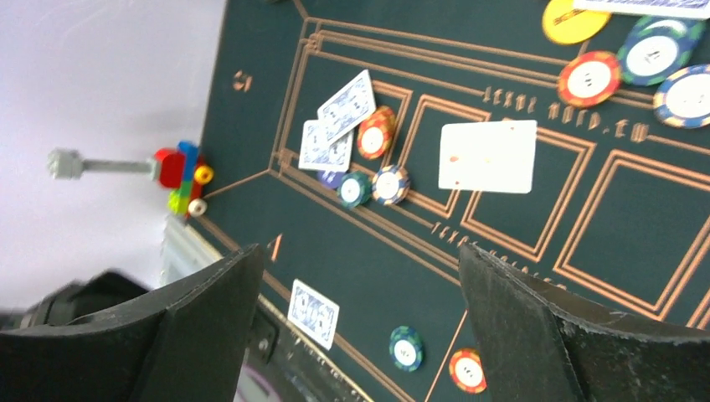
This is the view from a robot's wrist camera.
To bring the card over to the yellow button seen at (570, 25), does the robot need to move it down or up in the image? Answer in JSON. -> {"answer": "up"}
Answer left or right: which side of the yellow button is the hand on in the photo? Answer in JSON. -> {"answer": "left"}
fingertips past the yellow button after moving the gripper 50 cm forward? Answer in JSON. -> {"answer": true}
